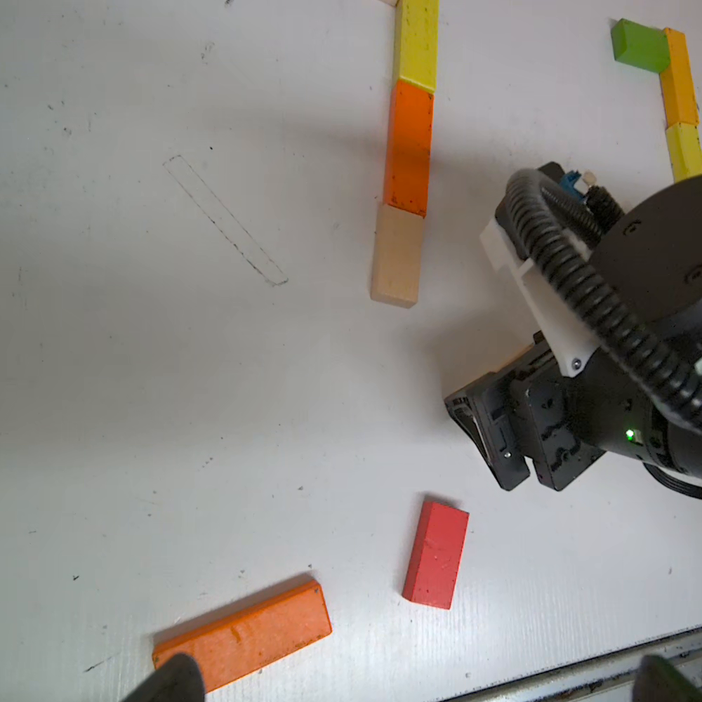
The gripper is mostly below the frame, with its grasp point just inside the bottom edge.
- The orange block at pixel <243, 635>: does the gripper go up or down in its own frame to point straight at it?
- Down.
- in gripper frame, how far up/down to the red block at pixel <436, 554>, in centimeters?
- Down 12.4 centimeters.
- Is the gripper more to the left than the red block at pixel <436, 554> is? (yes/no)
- Yes.
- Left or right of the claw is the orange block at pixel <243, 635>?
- Left.
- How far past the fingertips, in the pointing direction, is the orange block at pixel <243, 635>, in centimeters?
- Approx. 11.1 centimeters.
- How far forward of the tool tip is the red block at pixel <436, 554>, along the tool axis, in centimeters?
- Approx. 16.8 centimeters.
